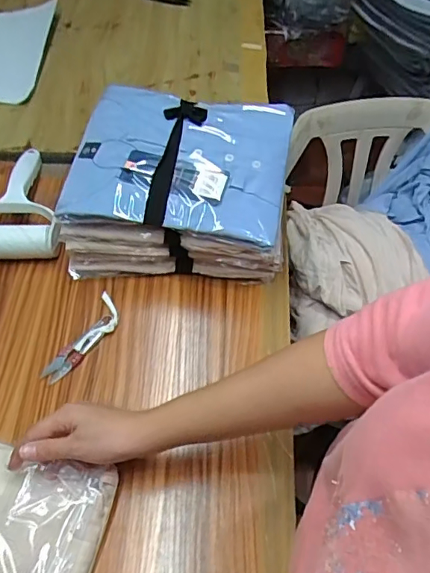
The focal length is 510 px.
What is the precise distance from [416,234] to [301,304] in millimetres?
267

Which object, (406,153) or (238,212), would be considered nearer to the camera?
(238,212)

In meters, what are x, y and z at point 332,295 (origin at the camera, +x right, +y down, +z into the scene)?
(0.197, 0.015, 0.843)

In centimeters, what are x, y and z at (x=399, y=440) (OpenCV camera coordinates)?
(9.1, 7.6, 24.3)

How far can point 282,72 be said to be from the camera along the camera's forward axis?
188.3cm

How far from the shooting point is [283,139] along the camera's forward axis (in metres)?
0.620

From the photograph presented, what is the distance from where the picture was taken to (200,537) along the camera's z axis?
0.471 meters

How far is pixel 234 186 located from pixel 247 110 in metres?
0.118

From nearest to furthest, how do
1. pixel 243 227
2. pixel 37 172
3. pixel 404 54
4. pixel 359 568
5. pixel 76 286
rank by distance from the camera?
pixel 359 568 → pixel 243 227 → pixel 76 286 → pixel 37 172 → pixel 404 54

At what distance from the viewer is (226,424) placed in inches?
16.62

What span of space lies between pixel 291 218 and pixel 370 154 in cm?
24.5

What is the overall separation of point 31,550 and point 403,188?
94.9cm

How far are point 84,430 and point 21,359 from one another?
0.191 m

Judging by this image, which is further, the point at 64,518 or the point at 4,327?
the point at 4,327

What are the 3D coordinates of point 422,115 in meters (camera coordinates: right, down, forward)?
(0.404, -0.331, 1.002)

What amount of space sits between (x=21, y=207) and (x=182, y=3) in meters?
0.570

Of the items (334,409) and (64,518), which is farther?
(64,518)

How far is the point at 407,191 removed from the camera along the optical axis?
3.422ft

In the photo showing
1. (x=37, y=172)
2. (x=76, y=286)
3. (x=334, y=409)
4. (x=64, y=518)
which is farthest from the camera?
(x=37, y=172)

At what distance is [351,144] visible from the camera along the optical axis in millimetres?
1037

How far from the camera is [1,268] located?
650 millimetres

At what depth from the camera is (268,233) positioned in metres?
0.572

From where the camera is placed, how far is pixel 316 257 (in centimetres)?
86.0
